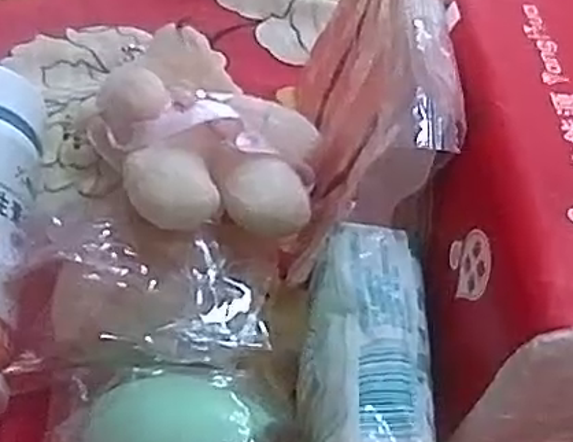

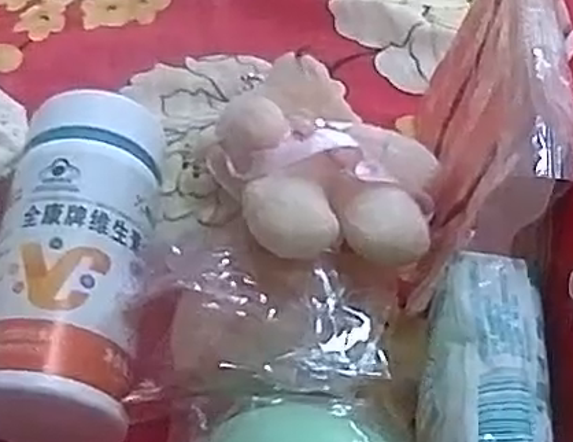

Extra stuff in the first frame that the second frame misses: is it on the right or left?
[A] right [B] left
[A] right
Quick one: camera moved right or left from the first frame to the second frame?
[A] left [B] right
[A] left
